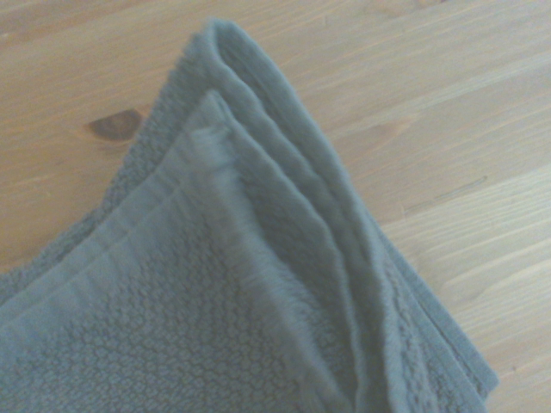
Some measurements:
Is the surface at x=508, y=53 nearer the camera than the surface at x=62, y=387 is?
No.
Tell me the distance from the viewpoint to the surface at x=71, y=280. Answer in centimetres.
23.0 cm.
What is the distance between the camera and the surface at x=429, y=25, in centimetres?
26.2 cm.
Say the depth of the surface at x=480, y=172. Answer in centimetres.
25.5 cm.
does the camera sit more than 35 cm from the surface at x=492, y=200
No.
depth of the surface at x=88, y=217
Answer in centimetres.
24.2 cm.
